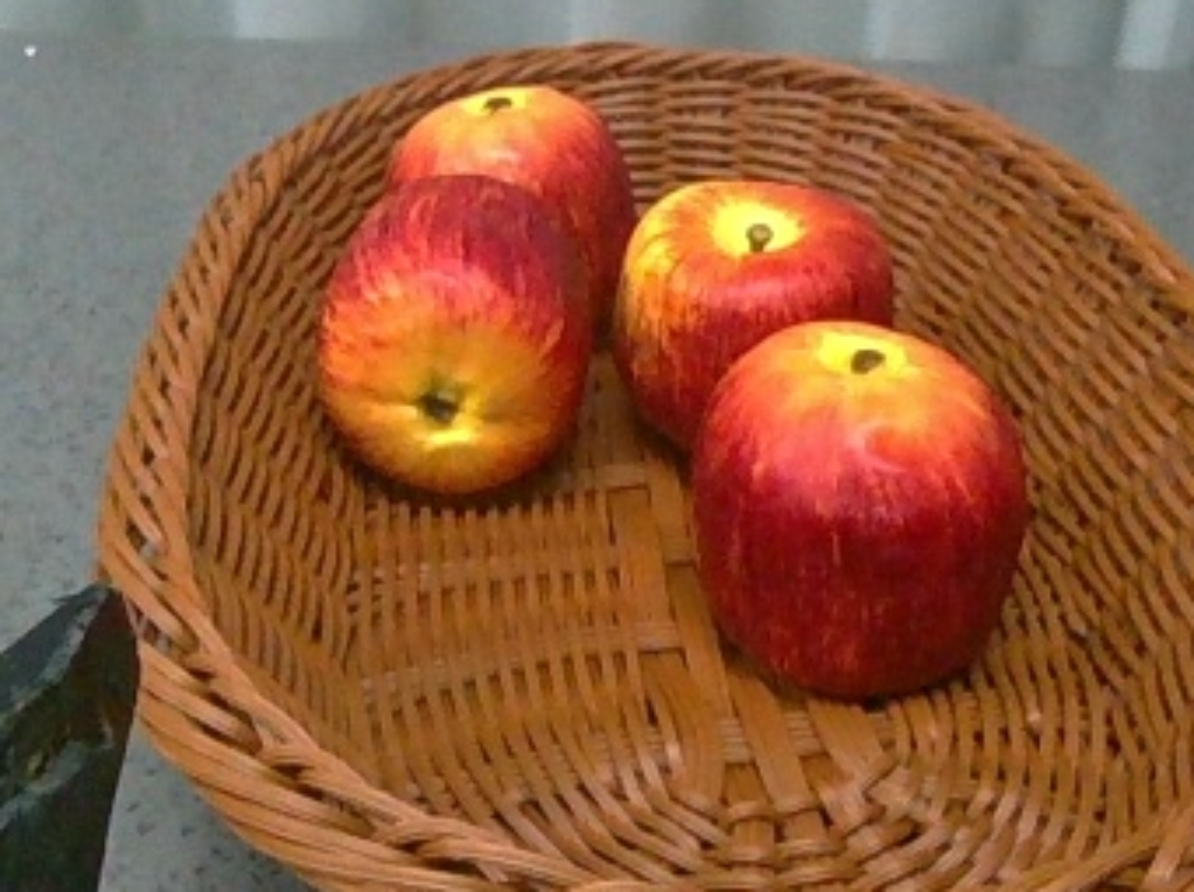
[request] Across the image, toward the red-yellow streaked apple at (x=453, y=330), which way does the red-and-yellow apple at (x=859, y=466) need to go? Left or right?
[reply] Left
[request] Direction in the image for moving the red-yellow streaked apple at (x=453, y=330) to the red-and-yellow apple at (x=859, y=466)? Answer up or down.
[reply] Down
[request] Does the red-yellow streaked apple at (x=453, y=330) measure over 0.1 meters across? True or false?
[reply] False
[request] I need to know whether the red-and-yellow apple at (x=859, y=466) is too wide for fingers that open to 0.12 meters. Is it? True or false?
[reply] False
